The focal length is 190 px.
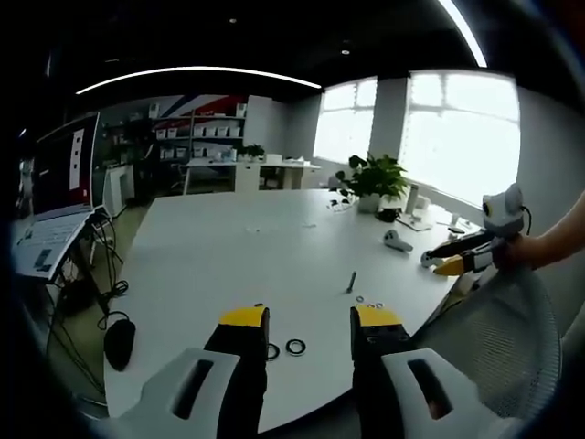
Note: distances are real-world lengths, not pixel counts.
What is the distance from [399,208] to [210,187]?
4.35 m

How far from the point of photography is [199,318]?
29.7cm

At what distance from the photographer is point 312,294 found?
425 millimetres

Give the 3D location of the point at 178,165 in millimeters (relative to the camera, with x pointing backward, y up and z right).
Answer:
(-4090, 1468, -3379)

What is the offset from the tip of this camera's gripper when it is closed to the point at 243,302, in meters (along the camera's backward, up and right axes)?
(-0.244, -0.119, -0.133)

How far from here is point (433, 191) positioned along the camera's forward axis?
2.17 metres

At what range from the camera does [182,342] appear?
0.23 m

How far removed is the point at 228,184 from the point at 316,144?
8.111ft

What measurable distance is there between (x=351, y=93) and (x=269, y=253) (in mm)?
4082

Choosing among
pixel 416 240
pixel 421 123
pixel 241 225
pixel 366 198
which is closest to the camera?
pixel 241 225

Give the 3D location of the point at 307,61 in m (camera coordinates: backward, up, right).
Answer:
(-3.113, 3.456, -0.004)

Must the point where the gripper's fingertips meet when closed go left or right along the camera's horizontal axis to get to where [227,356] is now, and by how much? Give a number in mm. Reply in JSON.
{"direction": "left", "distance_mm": 28}

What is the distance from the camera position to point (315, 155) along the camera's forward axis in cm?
455.4

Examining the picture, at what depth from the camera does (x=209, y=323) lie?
294 mm

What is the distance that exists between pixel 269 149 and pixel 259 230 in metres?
5.55

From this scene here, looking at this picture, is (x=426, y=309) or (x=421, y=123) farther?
(x=421, y=123)

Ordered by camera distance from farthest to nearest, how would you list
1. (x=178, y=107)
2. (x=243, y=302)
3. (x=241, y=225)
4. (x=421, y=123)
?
(x=178, y=107)
(x=421, y=123)
(x=241, y=225)
(x=243, y=302)

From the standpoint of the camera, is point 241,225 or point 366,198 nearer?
point 241,225

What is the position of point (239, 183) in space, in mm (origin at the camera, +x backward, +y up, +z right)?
(-2999, 635, -1113)

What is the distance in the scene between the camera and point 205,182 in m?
4.68

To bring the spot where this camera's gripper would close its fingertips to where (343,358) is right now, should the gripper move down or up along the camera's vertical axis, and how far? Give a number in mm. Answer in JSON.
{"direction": "down", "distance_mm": 184}

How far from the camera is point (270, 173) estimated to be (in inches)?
175.89

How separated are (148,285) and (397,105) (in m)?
3.27

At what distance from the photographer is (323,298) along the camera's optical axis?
41.3 centimetres

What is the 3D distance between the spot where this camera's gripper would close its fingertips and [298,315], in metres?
0.27

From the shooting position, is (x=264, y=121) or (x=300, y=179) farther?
(x=264, y=121)

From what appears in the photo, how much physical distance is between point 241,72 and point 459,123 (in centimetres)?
519.6
